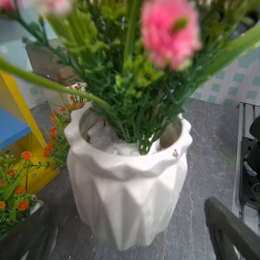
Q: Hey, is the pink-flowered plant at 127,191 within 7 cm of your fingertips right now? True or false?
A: True.
